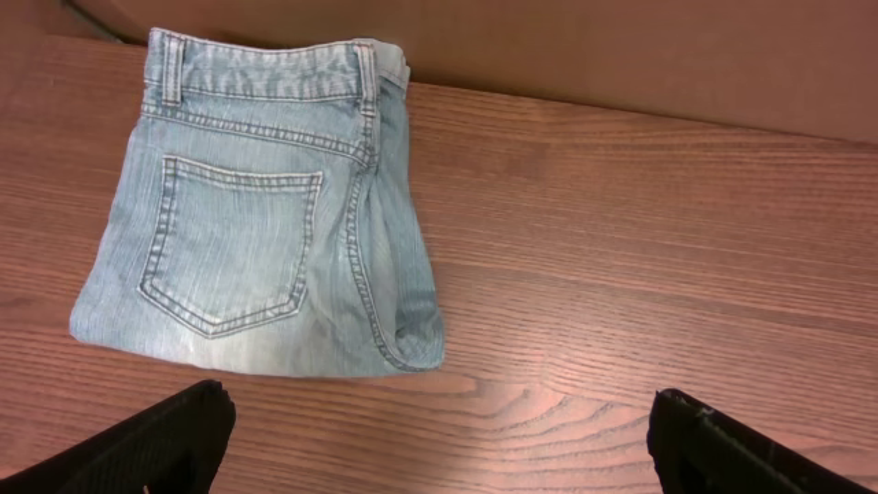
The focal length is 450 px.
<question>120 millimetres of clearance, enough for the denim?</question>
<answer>No</answer>
